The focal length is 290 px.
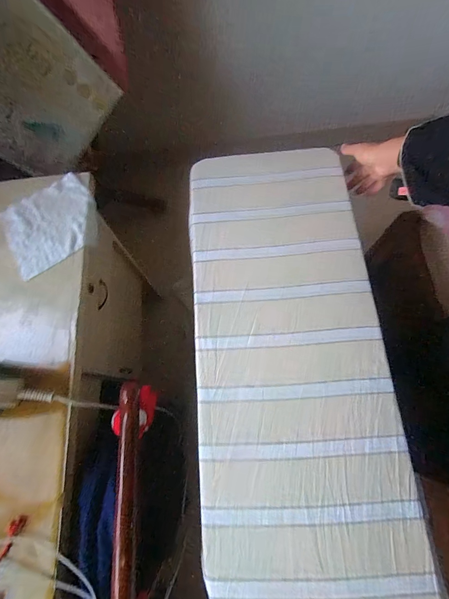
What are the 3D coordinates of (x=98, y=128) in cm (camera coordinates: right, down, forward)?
(-33.9, -46.0, 75.5)

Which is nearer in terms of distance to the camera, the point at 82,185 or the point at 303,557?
the point at 303,557

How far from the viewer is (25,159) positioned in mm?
682

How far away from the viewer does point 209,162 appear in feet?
1.888

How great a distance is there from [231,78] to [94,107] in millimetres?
358

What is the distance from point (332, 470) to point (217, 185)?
0.527m

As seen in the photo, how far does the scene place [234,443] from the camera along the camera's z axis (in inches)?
17.07

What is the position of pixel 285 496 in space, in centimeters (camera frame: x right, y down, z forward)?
(8.7, 28.4, 41.4)

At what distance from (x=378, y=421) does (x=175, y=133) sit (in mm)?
887

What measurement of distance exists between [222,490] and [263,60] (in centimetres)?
81.8

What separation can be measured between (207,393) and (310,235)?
1.108 ft

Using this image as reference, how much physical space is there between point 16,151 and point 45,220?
277 millimetres

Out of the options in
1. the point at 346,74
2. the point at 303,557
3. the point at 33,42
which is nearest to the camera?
the point at 303,557

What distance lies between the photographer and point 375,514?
40.5cm

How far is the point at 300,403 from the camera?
448 millimetres

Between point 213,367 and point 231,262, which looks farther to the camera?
point 231,262

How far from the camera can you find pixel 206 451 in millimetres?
432

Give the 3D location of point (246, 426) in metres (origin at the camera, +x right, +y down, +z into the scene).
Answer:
(0.033, 0.195, 0.440)

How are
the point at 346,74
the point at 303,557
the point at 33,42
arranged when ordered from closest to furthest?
the point at 303,557 < the point at 346,74 < the point at 33,42

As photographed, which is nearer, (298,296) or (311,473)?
(311,473)

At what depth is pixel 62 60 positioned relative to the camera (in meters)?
0.652

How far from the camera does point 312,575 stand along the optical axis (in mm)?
390

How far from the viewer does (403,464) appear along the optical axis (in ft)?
1.381
